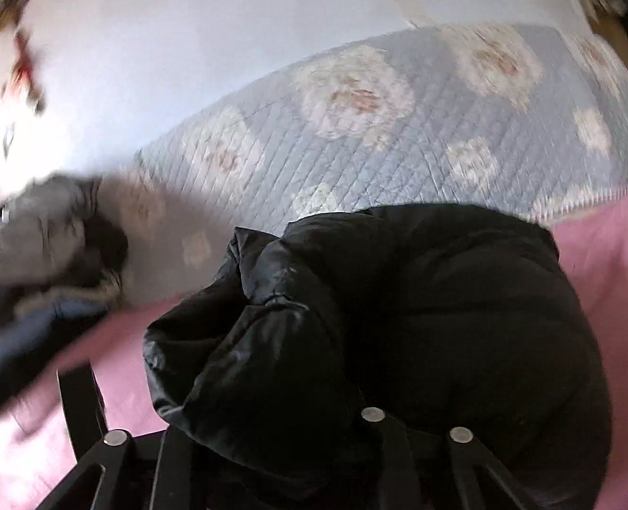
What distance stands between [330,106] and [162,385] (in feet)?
1.710

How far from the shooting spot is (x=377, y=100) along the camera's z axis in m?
0.460

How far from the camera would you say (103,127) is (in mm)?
678

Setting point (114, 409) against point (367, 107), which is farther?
point (367, 107)

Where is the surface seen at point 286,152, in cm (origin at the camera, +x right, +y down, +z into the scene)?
(-4.9, -19.6, 52.9)

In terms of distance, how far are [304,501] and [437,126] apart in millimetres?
524

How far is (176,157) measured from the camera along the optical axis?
0.598 metres

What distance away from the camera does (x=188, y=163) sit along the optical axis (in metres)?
0.594

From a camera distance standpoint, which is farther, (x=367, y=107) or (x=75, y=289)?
(x=75, y=289)

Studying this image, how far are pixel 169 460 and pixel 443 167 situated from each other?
50.9 centimetres

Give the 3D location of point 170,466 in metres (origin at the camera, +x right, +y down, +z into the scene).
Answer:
(-0.036, 0.053, 0.053)

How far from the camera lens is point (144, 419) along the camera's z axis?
0.285m

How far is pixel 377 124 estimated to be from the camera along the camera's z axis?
0.470 metres

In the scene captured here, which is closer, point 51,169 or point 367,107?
point 367,107

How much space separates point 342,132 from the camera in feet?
1.615

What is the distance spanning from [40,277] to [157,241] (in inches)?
13.22

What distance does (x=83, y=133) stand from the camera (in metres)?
0.697

